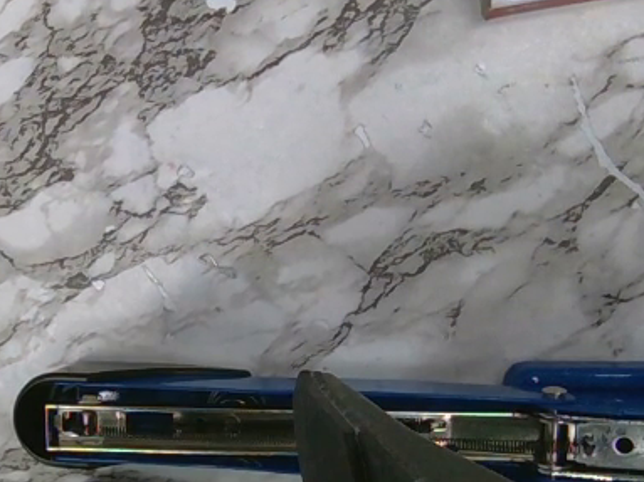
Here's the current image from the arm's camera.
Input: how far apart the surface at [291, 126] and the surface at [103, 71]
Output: Roughly 2.3 inches.
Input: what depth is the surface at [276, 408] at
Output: Around 7.5 inches.
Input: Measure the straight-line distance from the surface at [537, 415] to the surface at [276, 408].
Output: ~2.5 inches
